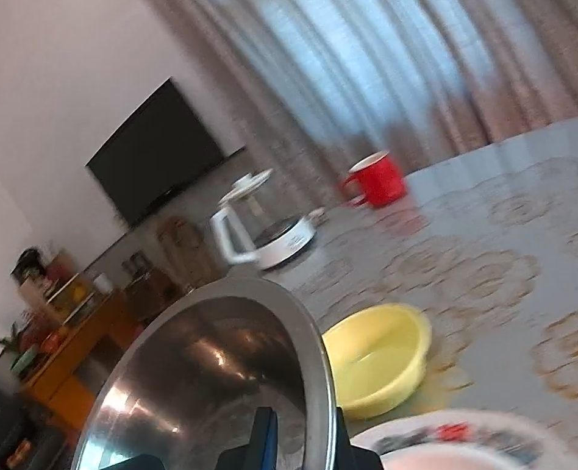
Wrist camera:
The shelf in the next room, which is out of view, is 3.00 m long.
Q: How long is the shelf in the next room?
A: The shelf in the next room is 3.00 m long.
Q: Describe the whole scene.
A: A patterned tabletop holds a large metal bowl, a yellow bowl, a red mug, a white and clear kettle-like jug and part of a round dish with a patterned rim. Behind the table are long curtains, a pale wall with a black screen, and a wooden piece of furniture with items on it. The camera is tilted, and dark gripper tips show at the bottom edge.
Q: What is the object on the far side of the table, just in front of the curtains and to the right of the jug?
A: It is a red mug.
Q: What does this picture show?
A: It shows a tilted view of a table with several pieces of kitchenware on it, in a room with curtains and a dark screen in the background.
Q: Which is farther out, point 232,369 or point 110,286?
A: point 110,286
